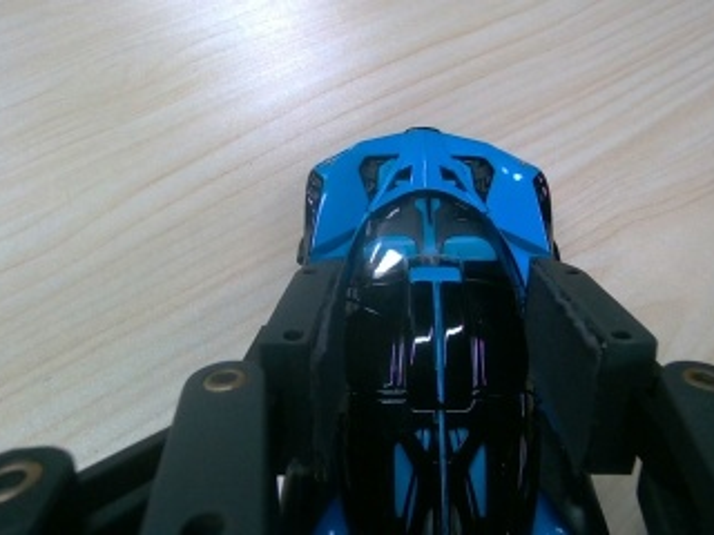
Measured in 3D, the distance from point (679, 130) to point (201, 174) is 17.1 cm.
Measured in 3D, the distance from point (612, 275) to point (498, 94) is 8.1 cm.
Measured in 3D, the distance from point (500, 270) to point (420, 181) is 3.4 cm.
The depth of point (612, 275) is 14.2 cm.
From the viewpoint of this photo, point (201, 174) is 16.6 cm away.
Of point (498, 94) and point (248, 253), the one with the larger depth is point (498, 94).
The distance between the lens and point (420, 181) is 12.1 cm.
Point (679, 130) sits 16.8 cm from the camera.
